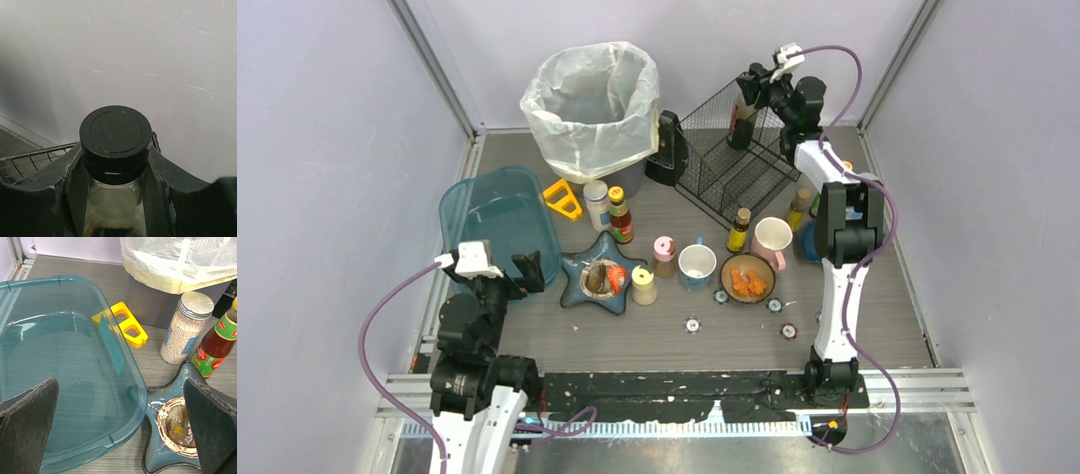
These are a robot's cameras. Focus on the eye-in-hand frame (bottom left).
teleop check: sideways distance from claw to the tub located at (42, 356) (inches)?
left by 6.7 inches

Can you confirm the blue star-shaped dish located at (163, 439) lies to the right of the end effector? Reply YES or NO.
YES

How deep is the tub located at (42, 356) relative to the fingertips, in the gripper's pointing direction (inches)?
7.6 inches

If the hand keeps moving straight where it points, how far until the fingertips are level with the blue star-shaped dish located at (163, 439) (inches)?
1.5 inches

